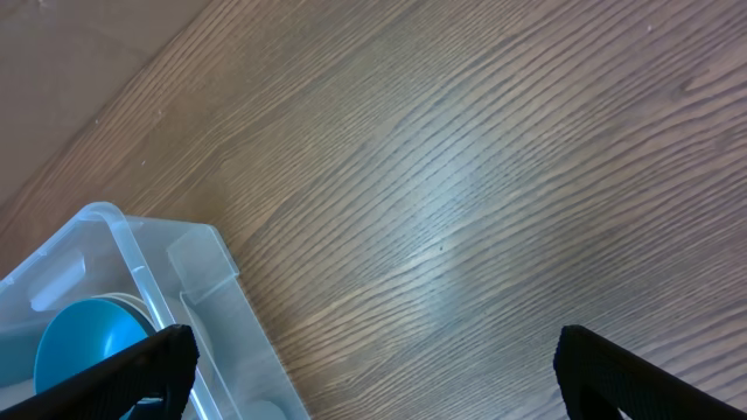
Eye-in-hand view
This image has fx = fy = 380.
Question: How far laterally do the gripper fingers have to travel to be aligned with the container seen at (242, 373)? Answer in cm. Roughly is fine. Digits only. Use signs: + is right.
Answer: -15

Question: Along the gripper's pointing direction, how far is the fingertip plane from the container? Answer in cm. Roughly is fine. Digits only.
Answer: 23

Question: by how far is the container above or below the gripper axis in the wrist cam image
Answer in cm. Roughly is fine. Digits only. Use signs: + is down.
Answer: 27

